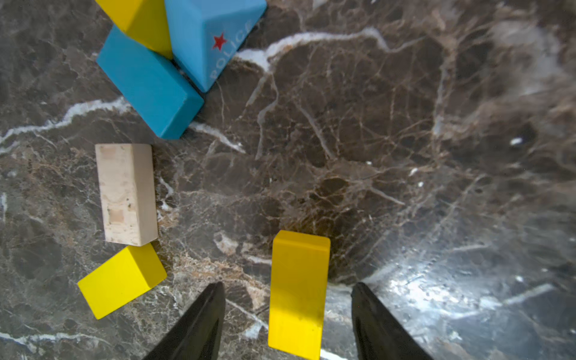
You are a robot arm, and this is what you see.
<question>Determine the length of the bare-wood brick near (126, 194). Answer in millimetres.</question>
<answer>Roughly 59 millimetres.</answer>
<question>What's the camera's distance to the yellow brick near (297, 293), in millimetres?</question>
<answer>Roughly 93 millimetres.</answer>
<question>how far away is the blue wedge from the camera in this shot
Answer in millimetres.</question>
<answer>Roughly 93 millimetres.</answer>
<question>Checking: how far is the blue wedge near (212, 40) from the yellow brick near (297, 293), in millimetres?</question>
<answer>Roughly 117 millimetres.</answer>
